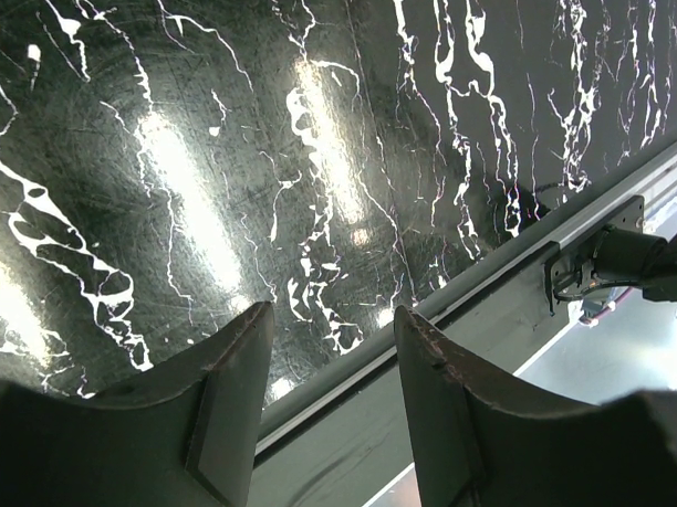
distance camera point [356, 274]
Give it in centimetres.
around 33.9 centimetres

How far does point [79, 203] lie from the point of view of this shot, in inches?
around 8.9 inches

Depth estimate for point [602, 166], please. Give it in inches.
around 19.5 inches

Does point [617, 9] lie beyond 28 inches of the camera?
no

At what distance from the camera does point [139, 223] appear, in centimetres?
around 24.5 centimetres

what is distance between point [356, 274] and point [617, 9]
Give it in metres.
around 0.392 metres

